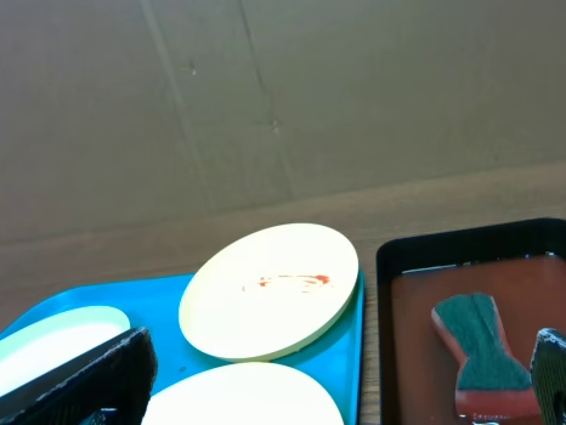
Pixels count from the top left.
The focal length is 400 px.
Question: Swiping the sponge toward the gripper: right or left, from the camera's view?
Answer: left

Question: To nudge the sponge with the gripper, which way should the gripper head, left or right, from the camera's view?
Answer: right

